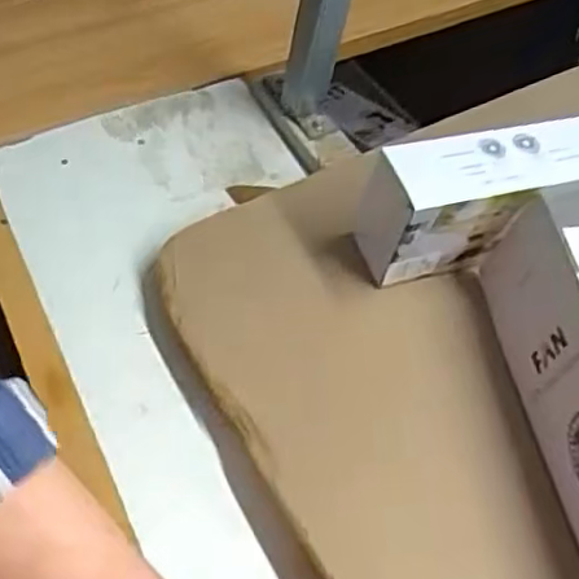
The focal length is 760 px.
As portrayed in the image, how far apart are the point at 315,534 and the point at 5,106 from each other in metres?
0.434

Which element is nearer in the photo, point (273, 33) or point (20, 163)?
point (20, 163)

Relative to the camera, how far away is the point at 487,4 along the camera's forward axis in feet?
2.726

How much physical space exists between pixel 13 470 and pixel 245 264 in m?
0.255

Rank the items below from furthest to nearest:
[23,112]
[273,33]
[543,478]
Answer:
[273,33]
[23,112]
[543,478]

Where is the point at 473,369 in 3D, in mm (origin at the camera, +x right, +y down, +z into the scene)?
(118, 50, 527)

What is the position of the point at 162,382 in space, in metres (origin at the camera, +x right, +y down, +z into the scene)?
(-0.087, 0.062, 0.521)

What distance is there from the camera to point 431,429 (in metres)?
0.505

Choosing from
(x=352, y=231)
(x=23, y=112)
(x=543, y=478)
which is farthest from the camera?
(x=23, y=112)

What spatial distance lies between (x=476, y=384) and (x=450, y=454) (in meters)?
0.051

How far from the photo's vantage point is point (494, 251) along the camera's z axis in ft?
1.811

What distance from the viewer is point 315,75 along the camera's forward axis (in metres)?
0.607

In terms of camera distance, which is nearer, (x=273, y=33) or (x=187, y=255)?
(x=187, y=255)

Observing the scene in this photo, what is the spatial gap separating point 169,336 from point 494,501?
0.742ft

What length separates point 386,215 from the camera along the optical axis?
50.5 cm

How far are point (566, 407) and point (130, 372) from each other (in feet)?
0.895

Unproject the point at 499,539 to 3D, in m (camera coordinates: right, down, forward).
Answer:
(0.119, 0.142, 0.484)

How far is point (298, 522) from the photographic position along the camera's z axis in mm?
464

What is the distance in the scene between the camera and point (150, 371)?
0.526 m

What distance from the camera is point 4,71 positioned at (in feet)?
2.151

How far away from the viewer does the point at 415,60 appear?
1231 mm

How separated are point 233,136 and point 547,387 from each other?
318 mm

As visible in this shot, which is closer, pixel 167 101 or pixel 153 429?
pixel 153 429
